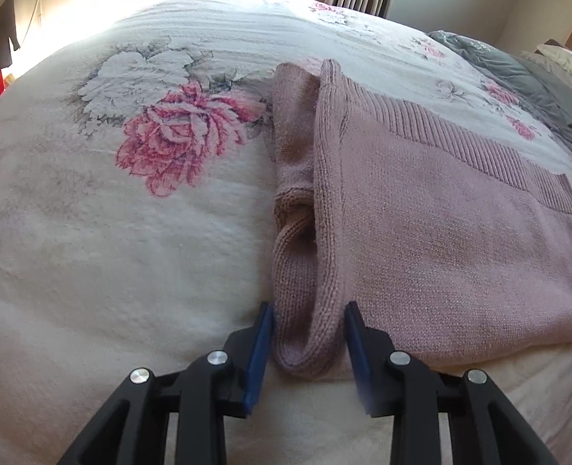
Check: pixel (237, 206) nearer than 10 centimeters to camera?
no
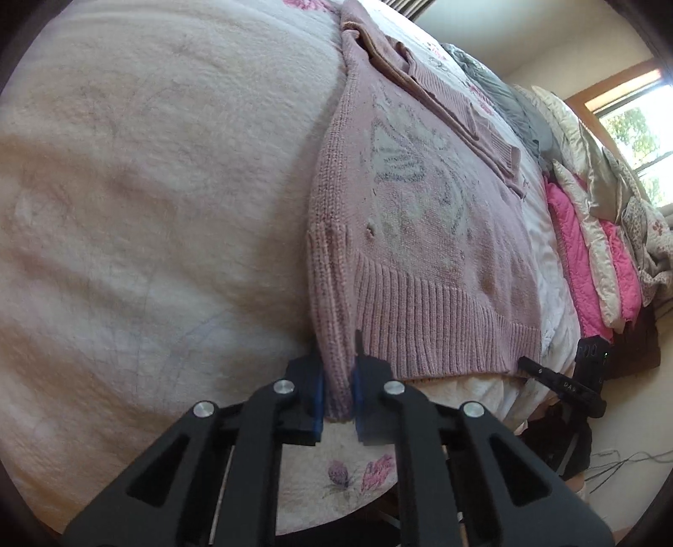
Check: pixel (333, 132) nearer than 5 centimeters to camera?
no
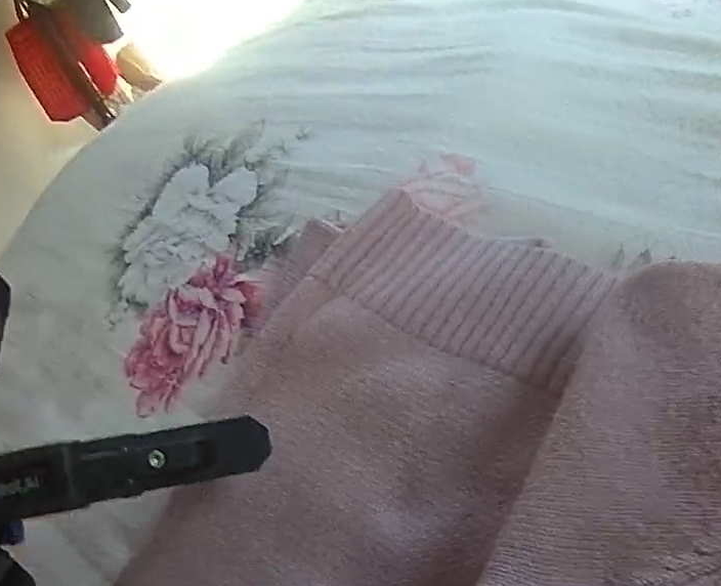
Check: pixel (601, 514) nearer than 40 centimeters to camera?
yes
